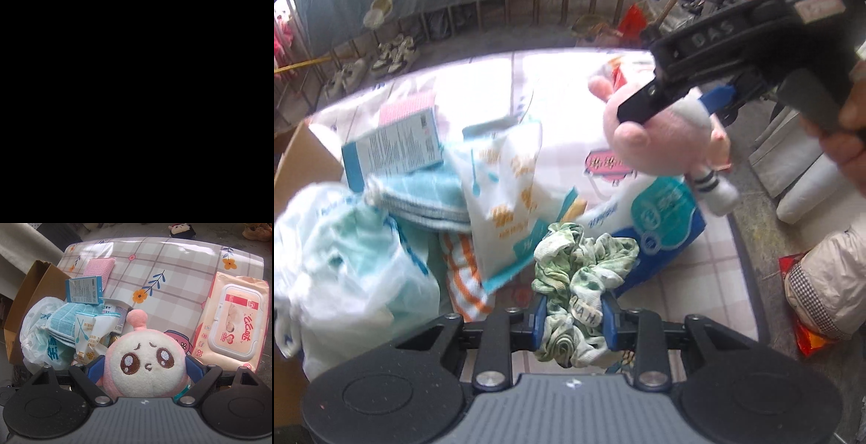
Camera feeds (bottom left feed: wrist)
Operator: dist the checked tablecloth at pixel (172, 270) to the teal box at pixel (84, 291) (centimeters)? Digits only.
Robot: 22.9
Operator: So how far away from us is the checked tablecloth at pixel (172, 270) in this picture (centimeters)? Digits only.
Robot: 30.6
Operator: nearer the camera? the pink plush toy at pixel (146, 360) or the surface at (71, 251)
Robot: pink plush toy at pixel (146, 360)
